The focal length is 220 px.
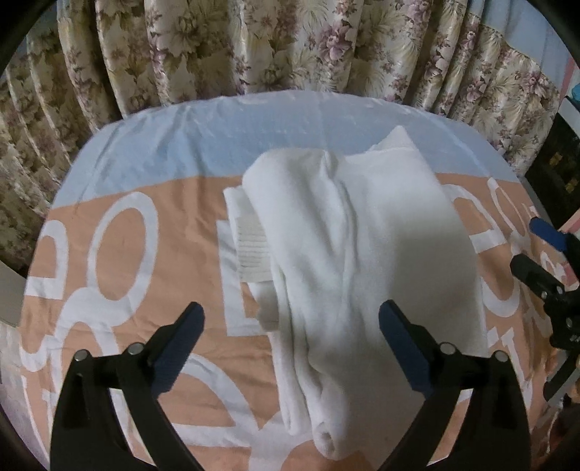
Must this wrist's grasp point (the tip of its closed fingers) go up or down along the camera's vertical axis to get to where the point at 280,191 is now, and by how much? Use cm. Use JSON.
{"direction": "up", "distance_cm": 6.7}

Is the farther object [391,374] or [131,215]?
[131,215]

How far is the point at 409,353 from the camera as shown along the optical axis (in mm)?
71

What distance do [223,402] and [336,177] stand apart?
0.675 ft

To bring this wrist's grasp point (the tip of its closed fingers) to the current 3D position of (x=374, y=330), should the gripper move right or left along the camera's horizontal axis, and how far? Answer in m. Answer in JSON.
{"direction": "right", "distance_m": 0.054}

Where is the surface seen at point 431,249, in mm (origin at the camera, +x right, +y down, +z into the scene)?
(112, 9, 151)

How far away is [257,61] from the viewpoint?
44.7 cm

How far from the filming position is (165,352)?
0.066m

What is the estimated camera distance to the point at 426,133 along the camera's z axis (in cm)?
35.0

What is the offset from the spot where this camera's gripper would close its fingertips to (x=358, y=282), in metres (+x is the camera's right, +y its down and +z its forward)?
(0.045, -0.006, 0.010)

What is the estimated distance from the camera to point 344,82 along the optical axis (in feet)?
1.593

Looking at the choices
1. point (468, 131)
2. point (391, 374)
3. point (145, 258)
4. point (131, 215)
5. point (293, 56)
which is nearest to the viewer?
point (391, 374)

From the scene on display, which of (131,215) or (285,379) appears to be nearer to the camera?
(285,379)

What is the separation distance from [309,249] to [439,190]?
14.2 centimetres

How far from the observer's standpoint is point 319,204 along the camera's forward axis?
16.2 cm

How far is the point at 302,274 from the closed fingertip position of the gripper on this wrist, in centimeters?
1.7

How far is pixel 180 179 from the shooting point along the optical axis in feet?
0.765

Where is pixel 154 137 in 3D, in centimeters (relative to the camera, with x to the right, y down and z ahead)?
(-21.2, -15.7, 27.4)

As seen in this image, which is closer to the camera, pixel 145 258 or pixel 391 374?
pixel 391 374

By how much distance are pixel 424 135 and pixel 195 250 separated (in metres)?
0.436

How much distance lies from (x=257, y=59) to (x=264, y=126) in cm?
33.5

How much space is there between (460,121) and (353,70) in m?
0.441

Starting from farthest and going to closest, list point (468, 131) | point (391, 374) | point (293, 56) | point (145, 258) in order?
point (293, 56) > point (468, 131) > point (145, 258) > point (391, 374)

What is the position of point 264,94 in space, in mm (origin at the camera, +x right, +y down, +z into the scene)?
(-50, -274, 359)

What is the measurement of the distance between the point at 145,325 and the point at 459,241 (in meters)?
0.276

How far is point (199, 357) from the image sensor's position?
143mm

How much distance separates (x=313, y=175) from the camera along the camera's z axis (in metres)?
0.178
